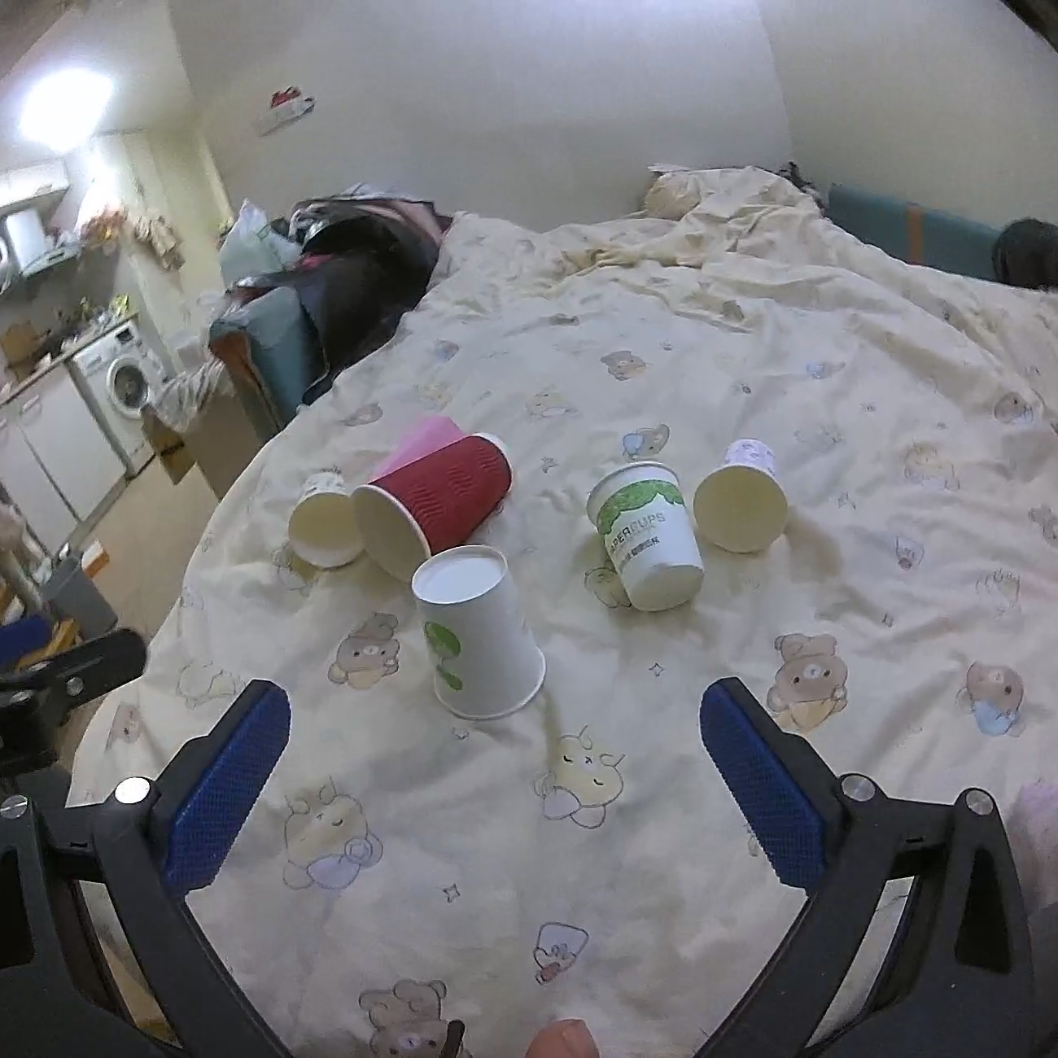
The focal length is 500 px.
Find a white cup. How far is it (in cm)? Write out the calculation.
Pixel: (489, 662)
Opposite edges: (441, 552), (506, 714)
Span in pixels = √((506 − 441)² + (714 − 552)²) = 175 px
Real span ≈ 10.2 cm
Distance = focal length × real span ÷ span in pixels = 500 × 10.2 ÷ 175 = 29.1 cm
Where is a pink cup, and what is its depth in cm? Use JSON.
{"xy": [435, 431], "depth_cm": 45.2}
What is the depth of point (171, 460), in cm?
103.2
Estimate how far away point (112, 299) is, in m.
2.144
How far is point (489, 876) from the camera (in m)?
0.205
